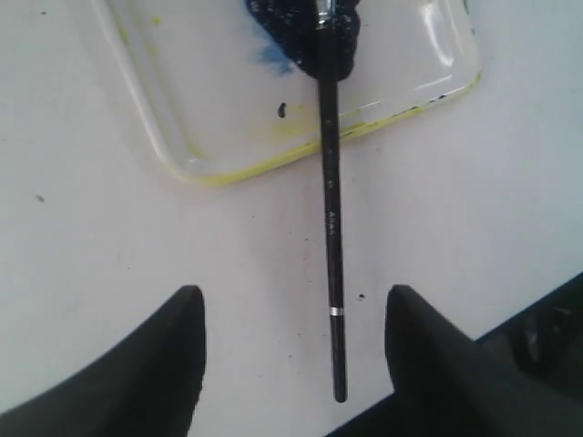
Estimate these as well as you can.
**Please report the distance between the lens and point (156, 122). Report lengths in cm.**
26.2 centimeters

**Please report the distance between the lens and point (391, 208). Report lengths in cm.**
32.6 centimeters

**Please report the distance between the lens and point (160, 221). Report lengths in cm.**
26.7 centimeters

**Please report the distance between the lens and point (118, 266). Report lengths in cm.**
25.8 centimeters

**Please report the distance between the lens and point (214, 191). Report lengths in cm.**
27.9 centimeters

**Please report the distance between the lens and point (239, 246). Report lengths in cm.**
28.4 centimeters

